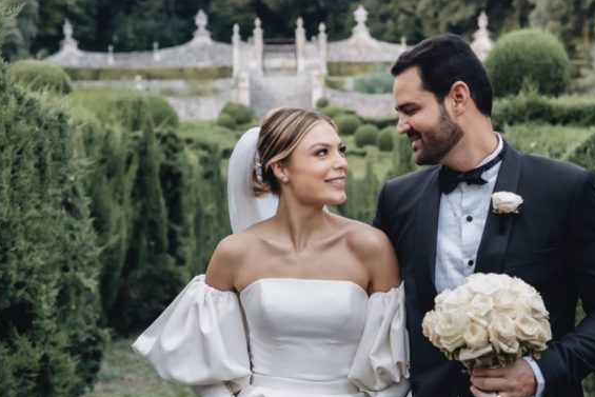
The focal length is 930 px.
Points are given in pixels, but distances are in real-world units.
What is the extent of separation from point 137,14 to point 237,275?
59057 millimetres

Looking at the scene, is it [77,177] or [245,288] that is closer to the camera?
[245,288]

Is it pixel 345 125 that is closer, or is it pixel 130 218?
pixel 130 218

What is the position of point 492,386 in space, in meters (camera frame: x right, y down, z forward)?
(0.48, 0.47, 2.28)

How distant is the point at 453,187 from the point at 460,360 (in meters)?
0.61

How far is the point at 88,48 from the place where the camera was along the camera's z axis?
5940cm

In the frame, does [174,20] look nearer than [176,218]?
No

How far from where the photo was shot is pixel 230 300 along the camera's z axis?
284cm

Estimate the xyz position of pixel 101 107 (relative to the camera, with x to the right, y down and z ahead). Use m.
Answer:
(-2.23, -1.03, 10.70)

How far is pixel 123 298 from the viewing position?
417 inches

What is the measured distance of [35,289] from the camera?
15.4 ft

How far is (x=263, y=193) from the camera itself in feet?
10.0

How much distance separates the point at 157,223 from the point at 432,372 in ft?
28.6

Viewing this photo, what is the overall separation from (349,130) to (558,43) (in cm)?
2550

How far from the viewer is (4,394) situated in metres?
4.28

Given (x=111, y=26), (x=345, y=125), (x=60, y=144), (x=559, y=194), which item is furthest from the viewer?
(x=111, y=26)

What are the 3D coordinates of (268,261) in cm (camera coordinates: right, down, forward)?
(-9, 19, 281)

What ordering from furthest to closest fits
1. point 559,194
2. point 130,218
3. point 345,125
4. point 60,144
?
point 345,125 → point 130,218 → point 60,144 → point 559,194

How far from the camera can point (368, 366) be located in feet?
8.97

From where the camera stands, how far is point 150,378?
8.63 meters

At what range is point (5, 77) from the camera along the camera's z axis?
451cm

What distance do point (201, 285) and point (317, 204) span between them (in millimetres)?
443

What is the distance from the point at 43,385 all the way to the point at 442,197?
3125 millimetres
